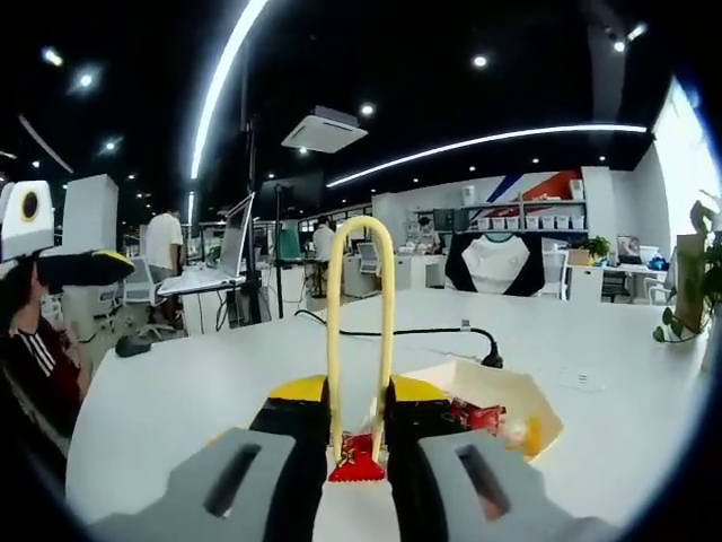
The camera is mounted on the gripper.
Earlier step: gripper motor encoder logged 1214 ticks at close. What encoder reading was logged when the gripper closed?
1214 ticks

Say which is more distant from the camera: the surface at column 499, row 348 or the surface at column 473, row 236.
The surface at column 473, row 236.

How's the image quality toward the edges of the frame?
The edges are warped by the wide-angle lens and fade into dark corners.

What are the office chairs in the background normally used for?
They're for sitting on while working at a desk.

Say how much deeper the surface at column 410, row 314 sits than the surface at column 426, row 409.
0.584 m.

Give the depth of the container at column 498, row 388 relative to the camera.
0.237 m.

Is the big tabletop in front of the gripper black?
No, it's white.

